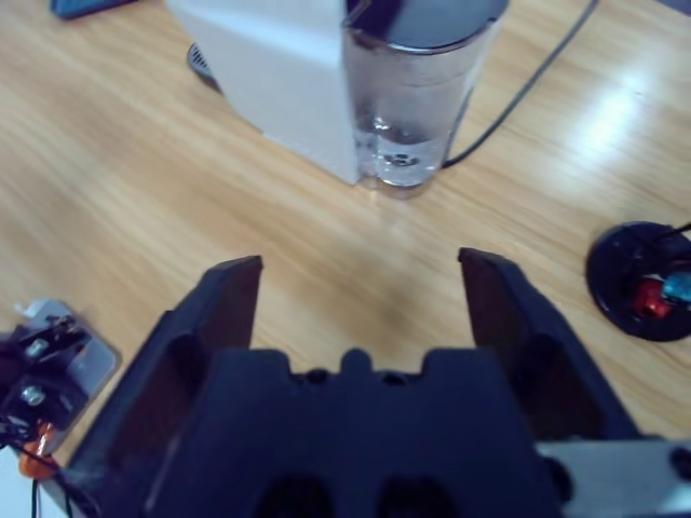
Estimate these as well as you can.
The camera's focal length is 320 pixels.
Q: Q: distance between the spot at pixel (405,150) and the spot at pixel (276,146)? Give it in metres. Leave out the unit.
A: 0.167
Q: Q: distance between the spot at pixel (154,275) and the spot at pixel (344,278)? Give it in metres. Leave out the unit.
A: 0.196
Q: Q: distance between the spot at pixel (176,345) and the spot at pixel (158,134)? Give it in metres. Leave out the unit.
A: 0.400
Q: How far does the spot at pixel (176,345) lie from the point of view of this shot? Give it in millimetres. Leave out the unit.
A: 75
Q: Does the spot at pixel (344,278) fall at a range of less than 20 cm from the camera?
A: No.
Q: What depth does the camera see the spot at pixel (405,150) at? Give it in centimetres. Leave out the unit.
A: 26.0
